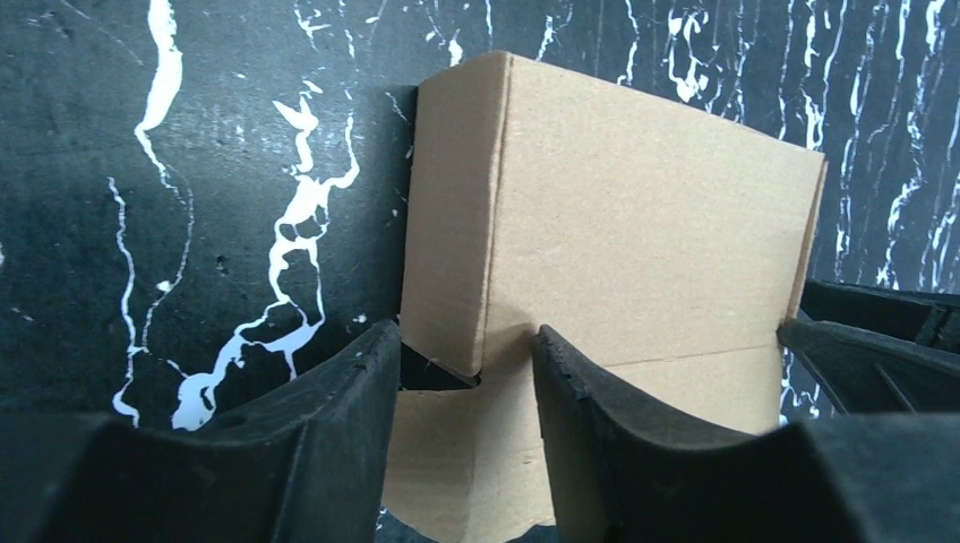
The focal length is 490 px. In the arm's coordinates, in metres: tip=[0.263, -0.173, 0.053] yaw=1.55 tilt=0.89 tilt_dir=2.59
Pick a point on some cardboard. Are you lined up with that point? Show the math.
Cardboard: pixel (611, 221)
Going straight down, the gripper lands at: (463, 334)
Offset right in the image ≈ 0.048 m
Offset up in the image ≈ 0.034 m
Image right, in the arm's axes = (cos(yaw), sin(yaw)) = (cos(1.55), sin(1.55)) = (0.021, 1.000)
Image up, in the arm's axes = (-sin(yaw), cos(yaw)) = (-1.000, 0.021)
Move = offset right · image right + offset up · image up = 0.048 · (0.021, 1.000) + 0.034 · (-1.000, 0.021) = (-0.033, 0.049) m
New position = tip + move = (0.263, -0.173) + (-0.033, 0.049) = (0.230, -0.124) m
Distance to move = √((-0.033)² + 0.049²) = 0.059 m
Lined up (within 0.02 m)? 0.059 ≥ 0.02, so no
